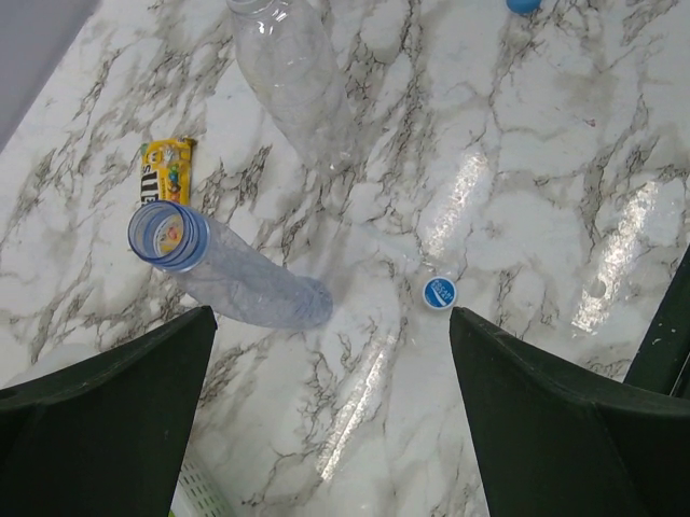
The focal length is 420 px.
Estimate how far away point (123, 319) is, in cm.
43.2
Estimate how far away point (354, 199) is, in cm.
40.4
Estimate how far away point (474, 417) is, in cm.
12.1
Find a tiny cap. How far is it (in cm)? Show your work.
Location: (439, 293)
Opposite edges: (423, 293), (456, 293)
Size in the image = 456 - 423 = 33 px
Real size ≈ 2.7 cm
Distance = focal length · real size / size in the image = 420 · 2.7 / 33 = 34.4 cm
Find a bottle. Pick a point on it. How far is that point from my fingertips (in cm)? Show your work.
Where the fingertips would meet: at (329, 316), depth ≈ 14.9 cm
Bottle: at (284, 51), depth ≈ 26.1 cm
Forward = object depth - fingertip depth = 26.1 - 14.9 = 11.2 cm
Right of the fingertips ≈ -3.3 cm
Down from the fingertips ≈ -15.1 cm
Straight-line distance = √(forward² + right² + down²) = √(11.2² + (-3.3)² + (-15.1)²) = 19.1 cm
